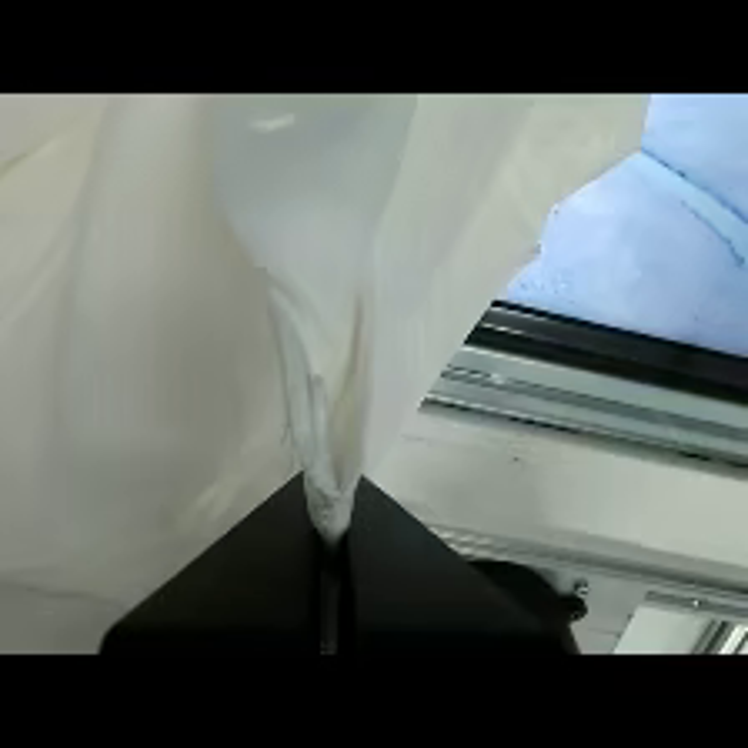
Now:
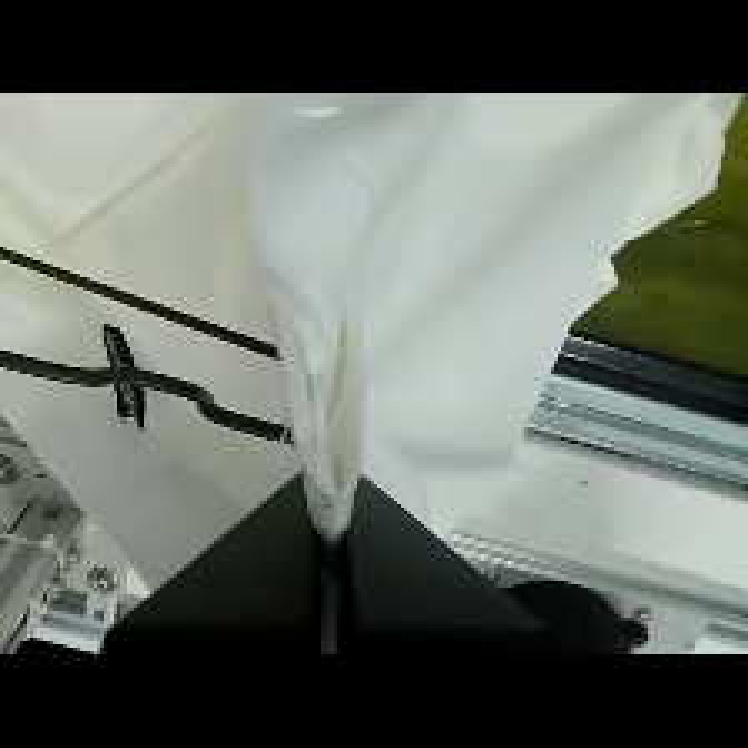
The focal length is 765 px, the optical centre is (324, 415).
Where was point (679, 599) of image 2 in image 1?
[617, 569]
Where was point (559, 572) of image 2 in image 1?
[500, 552]
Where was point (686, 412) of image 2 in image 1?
[613, 378]
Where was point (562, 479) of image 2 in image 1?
[493, 455]
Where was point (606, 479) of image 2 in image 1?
[537, 452]
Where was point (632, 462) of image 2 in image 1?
[563, 433]
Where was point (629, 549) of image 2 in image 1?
[565, 522]
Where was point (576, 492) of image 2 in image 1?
[507, 468]
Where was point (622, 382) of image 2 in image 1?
[547, 351]
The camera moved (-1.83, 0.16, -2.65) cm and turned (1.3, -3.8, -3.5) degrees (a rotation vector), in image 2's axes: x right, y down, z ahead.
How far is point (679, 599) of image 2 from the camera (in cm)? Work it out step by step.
Match in image 1: (617, 569)
Lens distortion: small
Corrected for the turn = (617, 569) rotated by (-1.3, 3.8, 3.5) degrees = (668, 612)
Disparity in y = 612 - 599 = 13 px
Pixels from centre = 612 - 415 = 197 px
Depth = (focal length * move down - pixels from centre * move ahead) / disparity = (765 * 0.16 - 197 * (-2.65)) / 13 = (122.4 - (-522.05)) / 13 = 644.45 / 13 = 49.6 cm
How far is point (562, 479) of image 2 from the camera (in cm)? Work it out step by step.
Match in image 1: (493, 455)
Lens distortion: small
Corrected for the turn = (493, 455) rotated by (-1.3, 3.8, 3.5) degrees = (544, 485)
Disparity in x = 544 - 562 = -18 px
Pixels from centre = 544 - 324 = 220 px
Depth = (focal length * move right - pixels from centre * move ahead) / disparity = (765 * (-1.83) - 220 * (-2.65)) / (-18) = (-1399.95 - (-583)) / (-18) = -816.95 / (-18) = 45.4 cm
